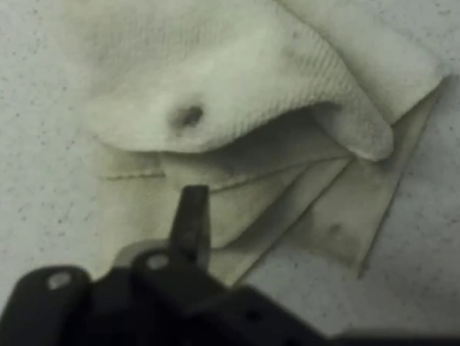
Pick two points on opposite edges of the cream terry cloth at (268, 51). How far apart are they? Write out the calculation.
Actual span ~ 12.3 cm
Edges: (84, 75), (402, 34)
Span in the image = sqrt((402 - 84)**2 + (75 - 34)**2) = 321 px
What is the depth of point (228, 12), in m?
0.197
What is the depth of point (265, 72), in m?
0.183
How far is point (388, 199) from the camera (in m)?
0.244
